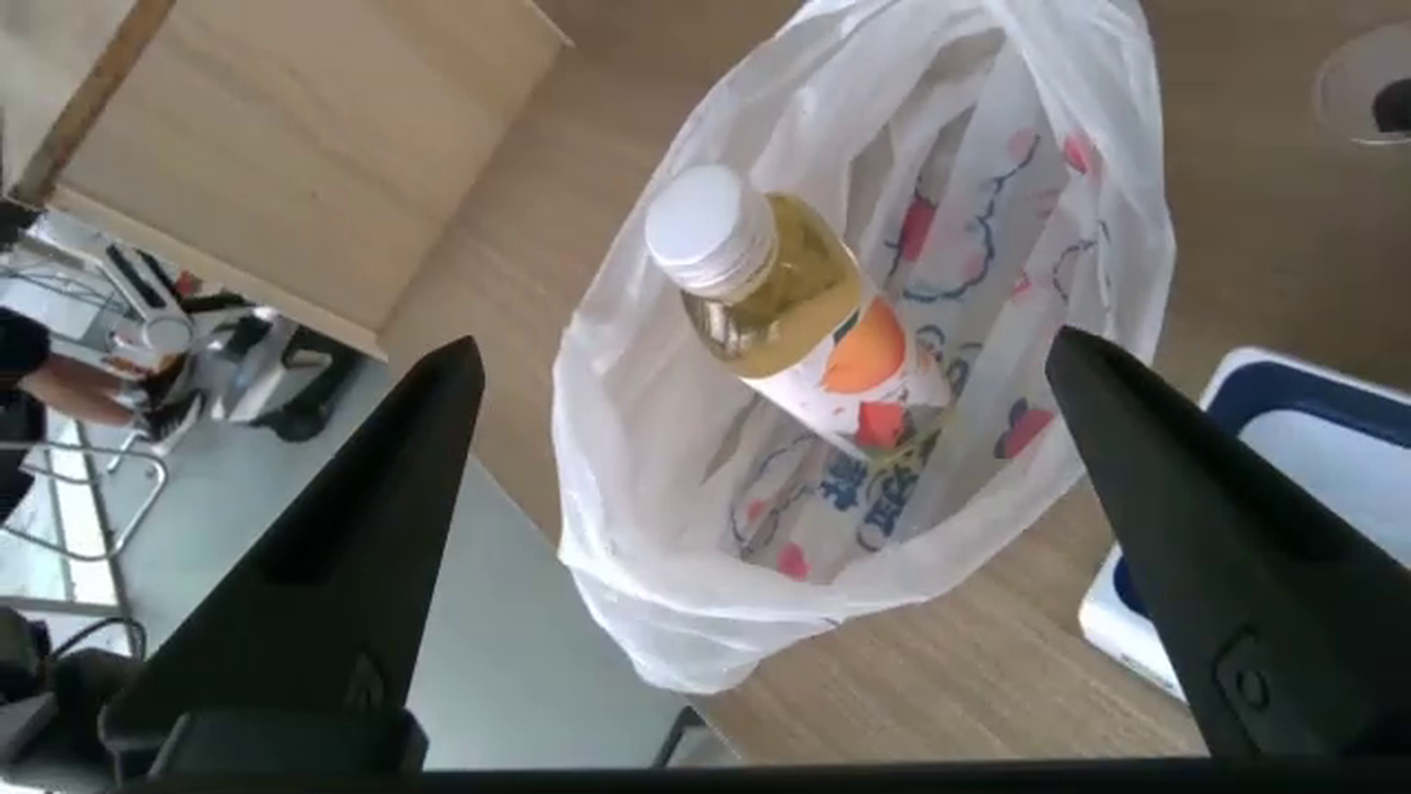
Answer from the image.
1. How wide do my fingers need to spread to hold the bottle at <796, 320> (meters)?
0.058 m
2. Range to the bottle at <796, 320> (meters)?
0.240 m
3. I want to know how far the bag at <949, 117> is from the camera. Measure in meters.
0.391 m
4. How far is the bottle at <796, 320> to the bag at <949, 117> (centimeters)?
22.2 cm
